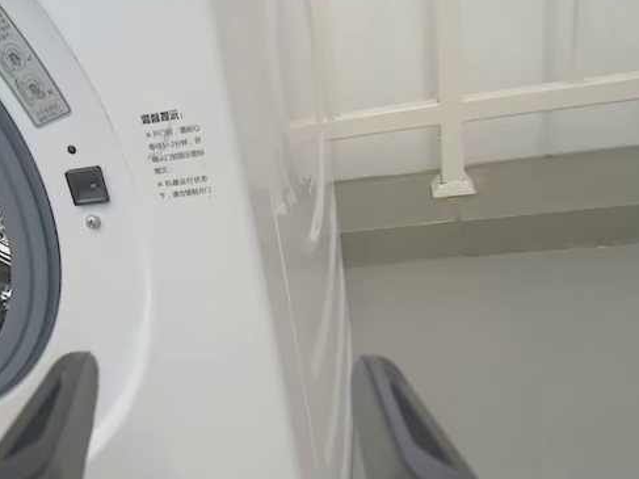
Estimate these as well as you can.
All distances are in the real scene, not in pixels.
how far is it the spot at (181, 17) to the spot at (135, 66)
Answer in a sentence.
That's roughly 0.03 m.
how far is it the spot at (152, 431) to the spot at (400, 24)
Answer in a sentence.
That's roughly 0.80 m.
how far is it the spot at (369, 215) to the spot at (402, 96)
Answer in a sentence.
That's roughly 0.20 m.
As seen in the photo, which lies farther from the camera: the spot at (226, 188) or the spot at (402, 96)? Tell me briefly.
The spot at (402, 96), I'd say.
Camera-to-spot at (400, 24) range? Tell me briefly.
1.02 m or so.
